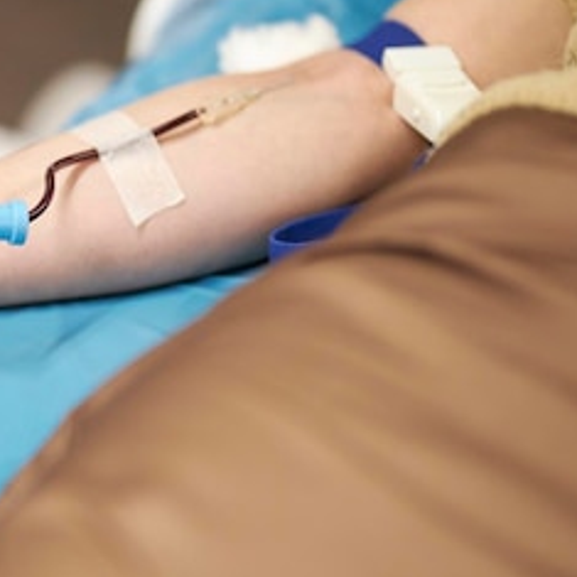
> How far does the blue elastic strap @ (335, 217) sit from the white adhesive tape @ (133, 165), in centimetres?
I'd say 8.2 cm.
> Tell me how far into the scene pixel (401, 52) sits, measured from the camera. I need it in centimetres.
That's 106.8 cm.
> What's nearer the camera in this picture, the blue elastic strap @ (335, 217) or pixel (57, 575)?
Pixel (57, 575) sits closer.
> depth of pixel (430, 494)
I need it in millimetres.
About 812 mm from the camera.
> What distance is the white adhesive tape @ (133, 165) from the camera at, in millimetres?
It's about 1035 mm away.
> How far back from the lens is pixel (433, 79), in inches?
Maybe 41.5 in.
